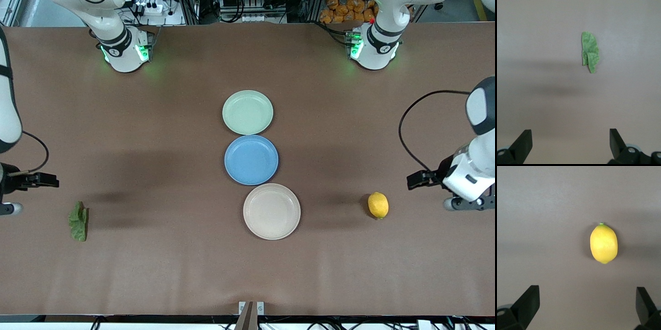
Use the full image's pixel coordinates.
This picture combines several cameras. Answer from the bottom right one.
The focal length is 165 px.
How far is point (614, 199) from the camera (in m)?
0.399
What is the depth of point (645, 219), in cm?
40.7
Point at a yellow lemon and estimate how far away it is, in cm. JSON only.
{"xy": [604, 243], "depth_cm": 35.4}
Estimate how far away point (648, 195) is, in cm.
39.9
